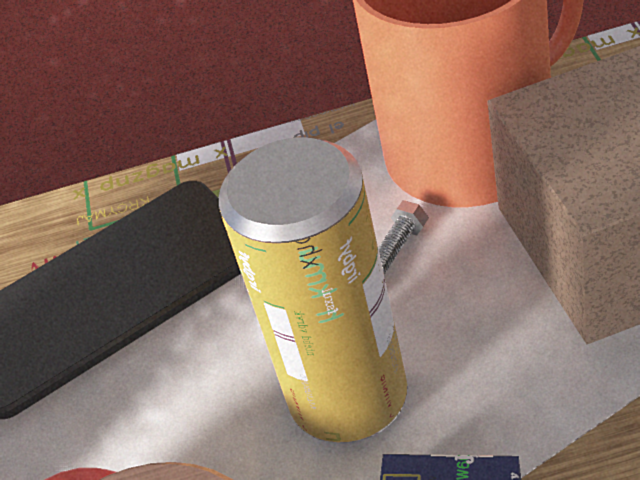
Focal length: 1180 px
Q1. which one closer to camera, the can at <317, 285> or the spot at pixel <35, 360>?
A1. can at <317, 285>

Q2. Estimate the distance from the camera to the spot at pixel <375, 212>. Report lengths in centimeters. Just the number.
A2. 59.5

Q3. What's the front-to-back distance from the spot at pixel <285, 318> to the spot at pixel <158, 458>, relative to the camera? Report lengths in centimeters. Just the number.
A3. 7.4

Q4. Could you figure out which of the spot at pixel <465, 456> and the spot at pixel <100, 339> is farther away?
A4. spot at pixel <100, 339>

